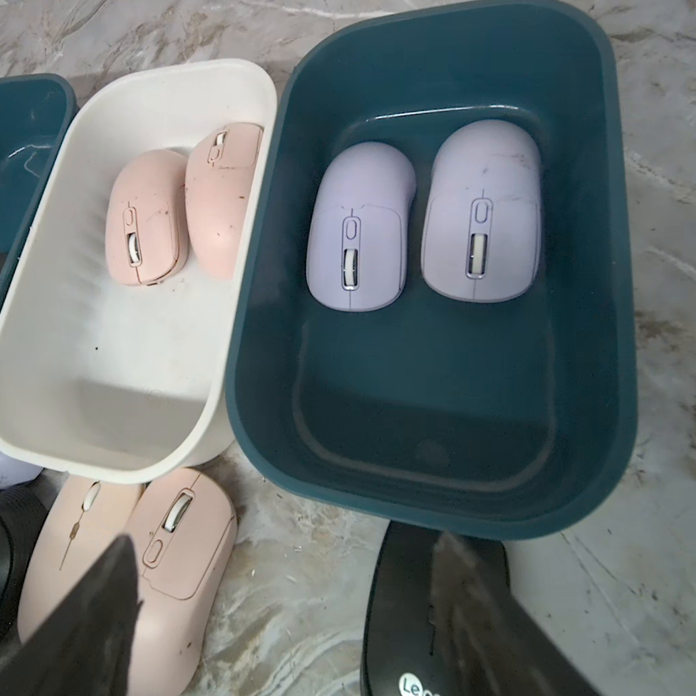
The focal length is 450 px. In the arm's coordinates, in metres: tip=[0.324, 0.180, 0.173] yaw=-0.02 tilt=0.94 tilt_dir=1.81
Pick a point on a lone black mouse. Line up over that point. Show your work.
Lone black mouse: pixel (412, 635)
Where the gripper would land: (385, 543)
Gap right in the picture ≈ 0.011 m
Gap up in the picture ≈ -0.032 m
Picture right, in the arm's axes = (cos(yaw), sin(yaw)) = (cos(-0.02), sin(-0.02)) = (1.000, -0.020)
Picture up, in the arm's axes = (-sin(yaw), cos(yaw)) = (0.020, 1.000)
Move = gap right * picture right + gap up * picture up = 0.011 * (1.000, -0.020) + (-0.032) * (0.020, 1.000) = (0.010, -0.032) m
New position = tip + move = (0.324, 0.180) + (0.010, -0.032) = (0.334, 0.148) m
Distance to move = sqrt(0.010^2 + (-0.032)^2) = 0.034 m
Lined up already (within 0.02 m)? 0.034 >= 0.02, so no
